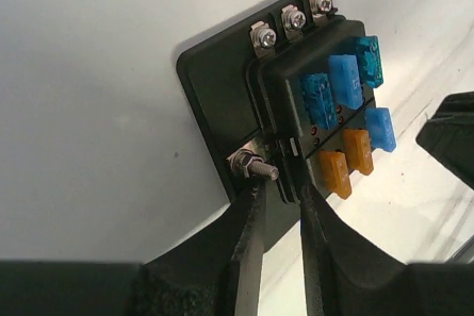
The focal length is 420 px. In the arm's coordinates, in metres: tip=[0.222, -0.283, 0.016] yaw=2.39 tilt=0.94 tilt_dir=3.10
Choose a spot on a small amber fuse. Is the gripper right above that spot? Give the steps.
Small amber fuse: pixel (332, 162)
Spot straight below the gripper: (266, 187)
Gap right in the picture ≈ 0.012 m
Gap up in the picture ≈ 0.012 m
Picture right, in the arm's axes = (cos(yaw), sin(yaw)) = (cos(2.39), sin(2.39)) = (-0.731, 0.683)
Picture up, in the arm's axes = (-sin(yaw), cos(yaw)) = (-0.683, -0.731)
Move = gap right · picture right + gap up · picture up = 0.012 · (-0.731, 0.683) + 0.012 · (-0.683, -0.731) = (-0.017, -0.001) m
Target = tip + move = (0.222, -0.283) + (-0.017, -0.001) = (0.205, -0.284) m
Distance to move = √((-0.017)² + (-0.001)²) = 0.017 m
Lined up (within 0.02 m)? 0.017 < 0.02, so yes
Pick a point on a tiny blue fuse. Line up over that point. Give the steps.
Tiny blue fuse: pixel (369, 56)
Spot straight below the gripper: (266, 187)
Gap right in the picture ≈ 0.032 m
Gap up in the picture ≈ 0.045 m
Picture right, in the arm's axes = (cos(yaw), sin(yaw)) = (cos(2.39), sin(2.39)) = (-0.731, 0.683)
Picture up, in the arm's axes = (-sin(yaw), cos(yaw)) = (-0.683, -0.731)
Move = gap right · picture right + gap up · picture up = 0.032 · (-0.731, 0.683) + 0.045 · (-0.683, -0.731) = (-0.054, -0.011) m
Target = tip + move = (0.222, -0.283) + (-0.054, -0.011) = (0.168, -0.294) m
Distance to move = √((-0.054)² + (-0.011)²) = 0.055 m
Already lined up (within 0.02 m)? 0.055 ≥ 0.02, so no
